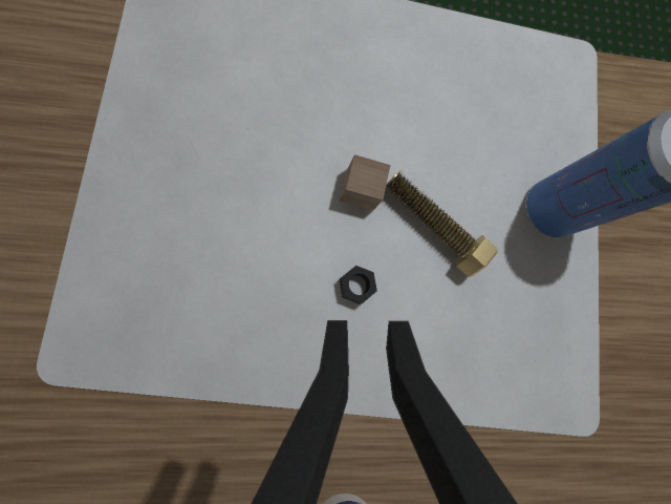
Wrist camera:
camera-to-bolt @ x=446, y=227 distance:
13.5 inches
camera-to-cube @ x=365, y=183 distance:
13.1 inches
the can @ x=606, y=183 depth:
11.5 inches
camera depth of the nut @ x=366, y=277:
13.4 inches
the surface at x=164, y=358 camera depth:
12.4 inches
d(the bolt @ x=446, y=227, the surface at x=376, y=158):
3.3 inches
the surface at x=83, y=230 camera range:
12.7 inches
